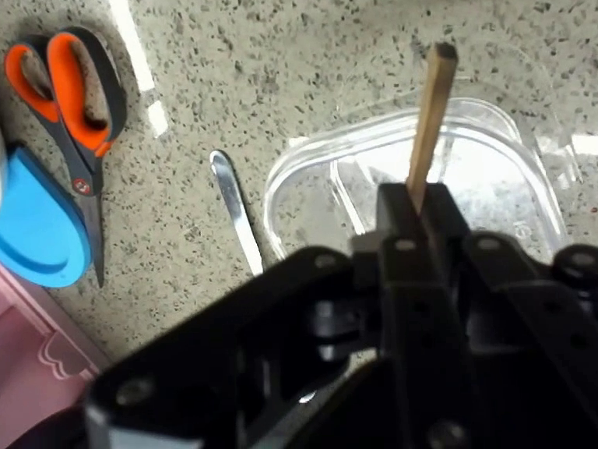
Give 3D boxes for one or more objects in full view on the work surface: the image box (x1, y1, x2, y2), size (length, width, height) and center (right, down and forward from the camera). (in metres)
1. orange and black scissors: [5, 27, 127, 287]; [0.165, 0.076, 0.016]; [-0.125, -0.041, 0.364] m

